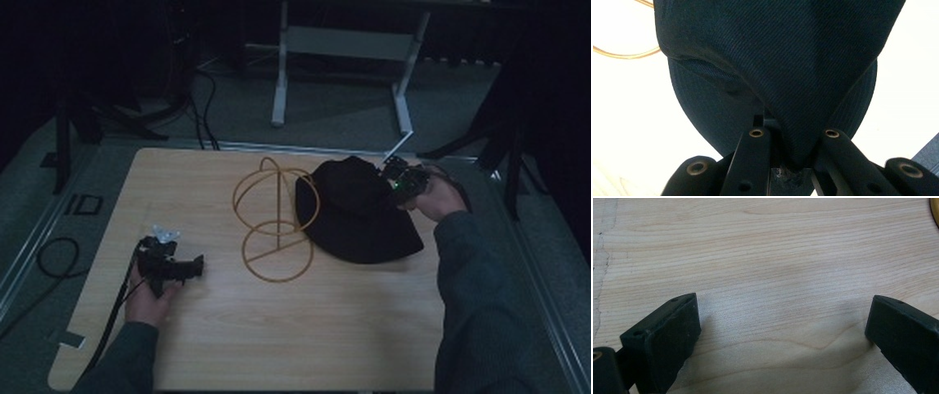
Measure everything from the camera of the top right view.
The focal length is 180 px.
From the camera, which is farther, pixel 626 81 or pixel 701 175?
pixel 626 81

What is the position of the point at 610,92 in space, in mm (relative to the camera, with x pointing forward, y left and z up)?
(222, 195, 6)

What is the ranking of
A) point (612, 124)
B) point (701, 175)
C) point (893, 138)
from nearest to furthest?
point (701, 175)
point (612, 124)
point (893, 138)

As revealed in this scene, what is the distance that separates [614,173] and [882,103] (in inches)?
14.21

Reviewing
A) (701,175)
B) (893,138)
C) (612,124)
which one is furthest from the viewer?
(893,138)

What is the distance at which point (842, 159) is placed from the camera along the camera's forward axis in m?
0.062

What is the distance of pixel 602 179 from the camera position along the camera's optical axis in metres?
0.220

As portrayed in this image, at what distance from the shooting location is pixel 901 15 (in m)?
0.243

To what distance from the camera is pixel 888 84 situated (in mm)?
241

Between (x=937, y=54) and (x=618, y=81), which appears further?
(x=937, y=54)

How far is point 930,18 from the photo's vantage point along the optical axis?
245mm

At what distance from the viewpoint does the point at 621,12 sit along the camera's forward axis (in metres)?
0.223

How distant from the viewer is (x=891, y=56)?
24.1 cm

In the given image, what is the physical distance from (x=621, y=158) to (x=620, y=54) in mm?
131

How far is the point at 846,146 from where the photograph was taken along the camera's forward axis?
0.070 metres

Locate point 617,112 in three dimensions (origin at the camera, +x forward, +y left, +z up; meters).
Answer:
(0.222, 0.186, -0.018)

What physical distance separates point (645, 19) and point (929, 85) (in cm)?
39.2

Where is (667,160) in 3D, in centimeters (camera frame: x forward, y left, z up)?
(22.5, 12.5, -8.0)

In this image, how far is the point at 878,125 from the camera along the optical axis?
9.46 inches

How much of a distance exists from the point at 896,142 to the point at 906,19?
0.560 ft

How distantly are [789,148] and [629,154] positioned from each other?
0.234 m

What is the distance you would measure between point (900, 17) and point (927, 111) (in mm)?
135
